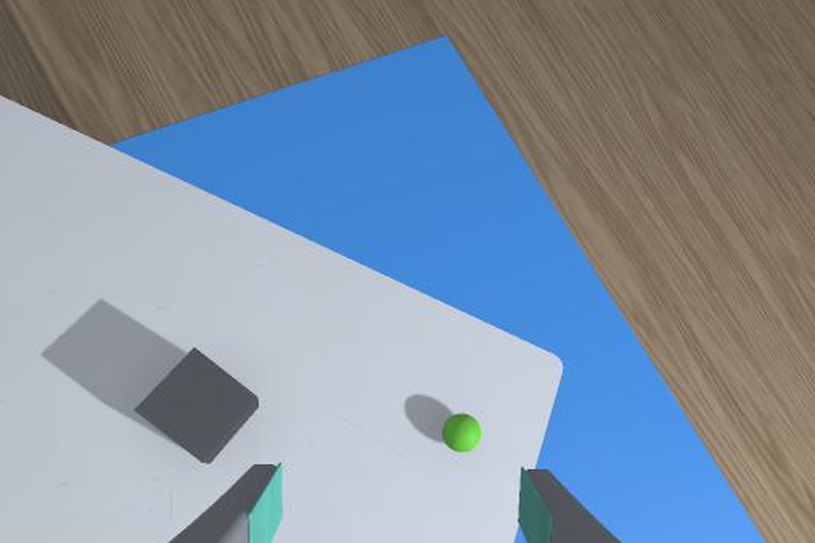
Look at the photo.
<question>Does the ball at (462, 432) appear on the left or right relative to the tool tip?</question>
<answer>For the ball at (462, 432), it's right.</answer>
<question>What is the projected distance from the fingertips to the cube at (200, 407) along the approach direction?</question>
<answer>That'd be 18.5 cm.</answer>
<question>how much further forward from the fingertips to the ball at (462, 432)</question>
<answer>The ball at (462, 432): 23.9 cm.</answer>
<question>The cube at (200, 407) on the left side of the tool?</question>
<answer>Yes.</answer>
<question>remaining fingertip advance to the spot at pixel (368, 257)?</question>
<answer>30.4 cm from the fingertips.</answer>
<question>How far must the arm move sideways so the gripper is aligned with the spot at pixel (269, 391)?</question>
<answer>About 9.5 cm to the left, I think.</answer>
